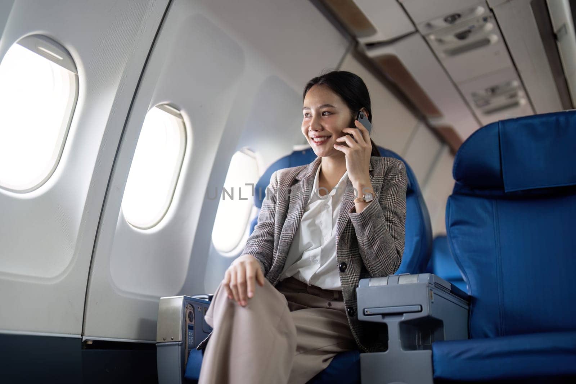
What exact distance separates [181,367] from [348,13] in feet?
9.04

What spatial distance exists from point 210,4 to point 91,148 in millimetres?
1059

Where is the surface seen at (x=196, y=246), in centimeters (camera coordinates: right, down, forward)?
(-59, 35, 337)

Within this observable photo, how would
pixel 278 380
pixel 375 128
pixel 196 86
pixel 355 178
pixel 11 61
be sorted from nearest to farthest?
pixel 278 380
pixel 355 178
pixel 11 61
pixel 196 86
pixel 375 128

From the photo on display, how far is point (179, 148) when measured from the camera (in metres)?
3.28

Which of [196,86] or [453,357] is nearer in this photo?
[453,357]

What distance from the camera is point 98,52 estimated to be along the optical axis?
2557 mm

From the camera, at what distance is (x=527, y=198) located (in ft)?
7.60

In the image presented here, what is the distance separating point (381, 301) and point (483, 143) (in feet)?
2.99

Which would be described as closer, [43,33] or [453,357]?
[453,357]

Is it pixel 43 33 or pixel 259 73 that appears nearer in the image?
pixel 43 33

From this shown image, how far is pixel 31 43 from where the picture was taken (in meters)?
2.36

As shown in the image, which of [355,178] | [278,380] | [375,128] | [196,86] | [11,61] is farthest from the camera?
[375,128]

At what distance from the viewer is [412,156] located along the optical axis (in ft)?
19.4

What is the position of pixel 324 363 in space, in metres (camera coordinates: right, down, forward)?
(0.13, 0.61, 1.88)

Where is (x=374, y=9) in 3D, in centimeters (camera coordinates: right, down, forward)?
(62, -129, 373)

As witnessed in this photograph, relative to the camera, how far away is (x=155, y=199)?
3258mm

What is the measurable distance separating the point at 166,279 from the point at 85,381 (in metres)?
0.84

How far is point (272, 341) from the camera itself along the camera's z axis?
1.59 m

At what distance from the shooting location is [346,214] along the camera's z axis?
6.81 feet

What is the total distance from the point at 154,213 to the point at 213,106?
2.51 feet

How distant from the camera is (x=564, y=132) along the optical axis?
87.4 inches

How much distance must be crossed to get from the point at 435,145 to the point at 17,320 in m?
5.29
